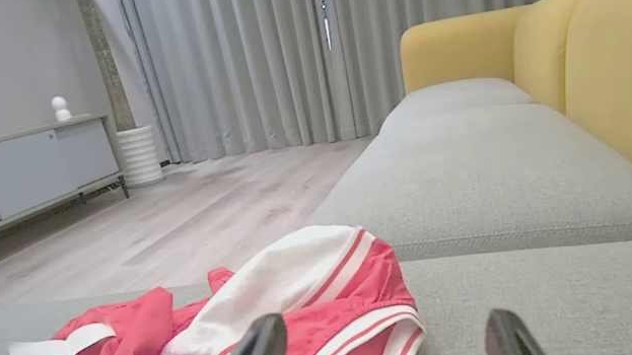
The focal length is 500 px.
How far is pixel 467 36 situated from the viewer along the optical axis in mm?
2690

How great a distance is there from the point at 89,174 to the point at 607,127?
2.668 metres

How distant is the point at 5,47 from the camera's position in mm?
2966

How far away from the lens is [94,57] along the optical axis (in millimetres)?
3651

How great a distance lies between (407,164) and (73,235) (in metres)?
2.088

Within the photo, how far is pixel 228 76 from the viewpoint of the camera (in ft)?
13.290

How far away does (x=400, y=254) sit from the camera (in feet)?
2.091

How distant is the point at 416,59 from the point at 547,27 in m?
1.148

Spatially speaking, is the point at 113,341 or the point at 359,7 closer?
the point at 113,341

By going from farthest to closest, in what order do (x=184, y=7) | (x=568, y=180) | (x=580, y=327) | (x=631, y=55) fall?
(x=184, y=7), (x=631, y=55), (x=568, y=180), (x=580, y=327)

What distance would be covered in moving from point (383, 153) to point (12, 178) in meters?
2.039

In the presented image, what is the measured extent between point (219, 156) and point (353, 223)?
3581 millimetres

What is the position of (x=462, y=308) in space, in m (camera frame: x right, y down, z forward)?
(0.105, 0.093, 0.342)

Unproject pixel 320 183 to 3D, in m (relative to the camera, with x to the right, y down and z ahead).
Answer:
(0.024, 0.032, 2.636)

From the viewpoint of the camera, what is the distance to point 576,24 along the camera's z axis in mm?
1352

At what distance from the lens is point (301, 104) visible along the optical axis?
394.3 centimetres

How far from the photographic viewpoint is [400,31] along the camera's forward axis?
143.26 inches

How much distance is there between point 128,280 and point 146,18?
9.298 ft

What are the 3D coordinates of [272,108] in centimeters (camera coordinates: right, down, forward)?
(-31.3, -50.0, 401.5)

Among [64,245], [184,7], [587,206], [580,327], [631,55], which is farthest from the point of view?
[184,7]

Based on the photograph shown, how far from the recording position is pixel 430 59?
279.2 cm

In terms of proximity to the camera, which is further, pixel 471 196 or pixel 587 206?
pixel 471 196

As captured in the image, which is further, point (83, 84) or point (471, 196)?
point (83, 84)
